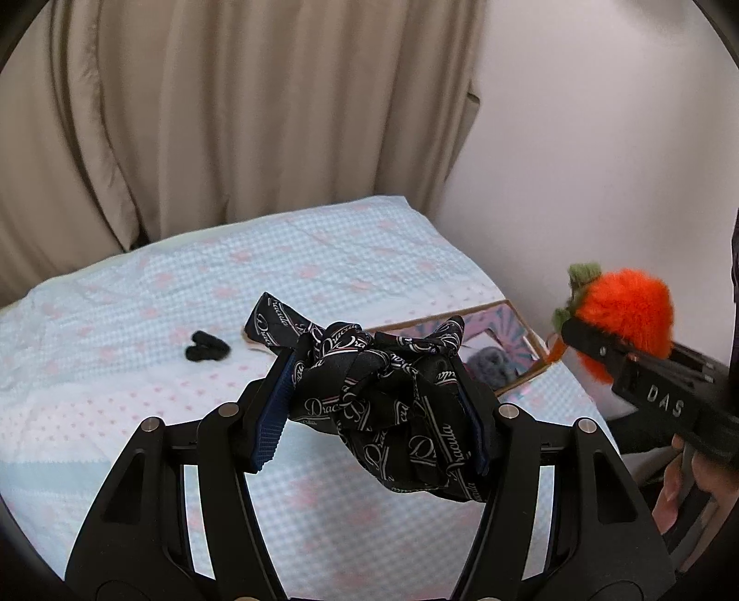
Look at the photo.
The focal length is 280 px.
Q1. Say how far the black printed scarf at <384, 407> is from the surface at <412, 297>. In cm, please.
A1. They're about 58.7 centimetres apart.

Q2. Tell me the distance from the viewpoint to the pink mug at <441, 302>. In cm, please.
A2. I don't see a pink mug.

